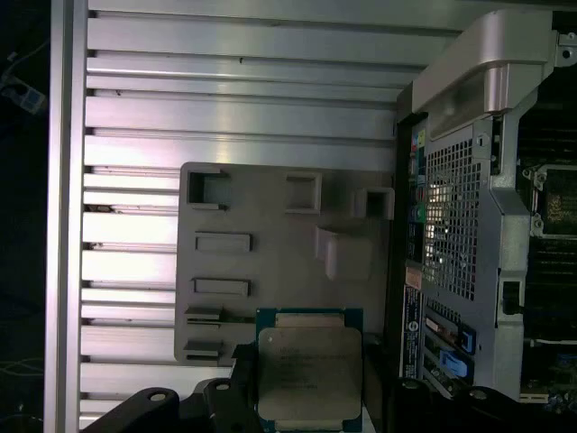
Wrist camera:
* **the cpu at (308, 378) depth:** 14.0cm
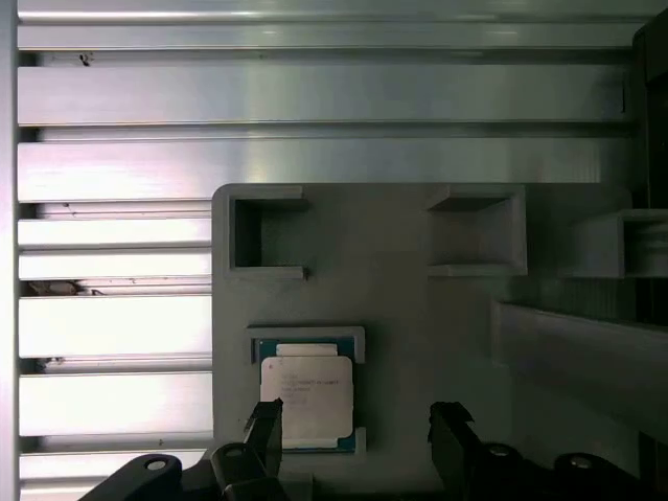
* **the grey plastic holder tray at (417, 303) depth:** 20.8cm
